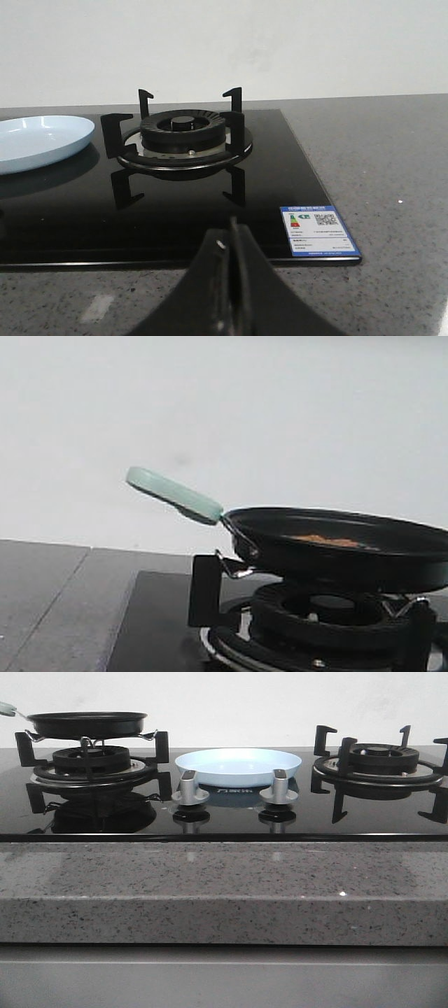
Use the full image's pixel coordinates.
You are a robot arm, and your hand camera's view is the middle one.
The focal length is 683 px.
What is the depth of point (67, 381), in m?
0.699
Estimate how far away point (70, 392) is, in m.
0.702
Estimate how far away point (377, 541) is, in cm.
52.0
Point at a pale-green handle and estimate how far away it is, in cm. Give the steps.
Location: (171, 492)
Edges: (127, 472), (221, 519)
Size in the image = √((221 - 127)² + (519 - 472)²) = 105 px
Actual size ≈ 6.3 cm
Depth = focal length × actual size / size in the image = 683 × 6.3 / 105 = 41.0 cm
